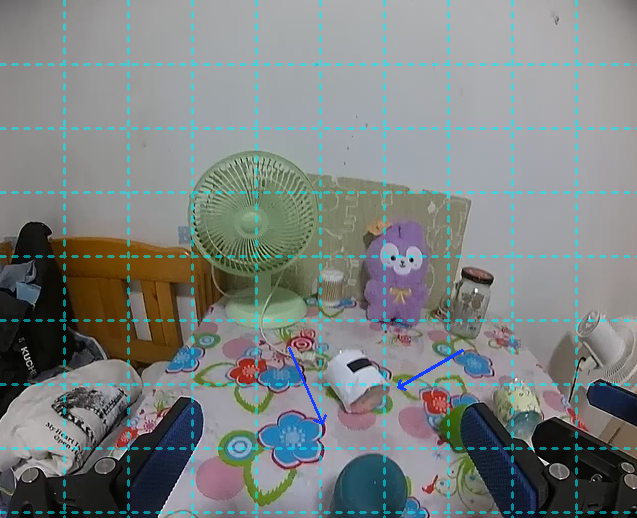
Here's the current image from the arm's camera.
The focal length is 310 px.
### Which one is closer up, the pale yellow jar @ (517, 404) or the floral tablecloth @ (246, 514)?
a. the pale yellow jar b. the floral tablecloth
b.

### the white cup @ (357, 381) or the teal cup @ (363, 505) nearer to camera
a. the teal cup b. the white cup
a.

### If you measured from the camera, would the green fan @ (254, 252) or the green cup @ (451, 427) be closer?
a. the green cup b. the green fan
a.

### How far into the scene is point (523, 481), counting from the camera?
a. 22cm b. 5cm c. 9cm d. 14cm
b.

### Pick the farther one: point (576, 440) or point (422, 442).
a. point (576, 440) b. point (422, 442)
b.

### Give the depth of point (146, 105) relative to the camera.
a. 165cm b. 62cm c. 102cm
b.

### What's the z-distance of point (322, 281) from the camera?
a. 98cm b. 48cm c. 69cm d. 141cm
c.

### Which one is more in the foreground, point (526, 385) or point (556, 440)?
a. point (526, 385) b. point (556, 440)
b.

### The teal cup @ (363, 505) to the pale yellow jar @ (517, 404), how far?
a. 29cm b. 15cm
a.

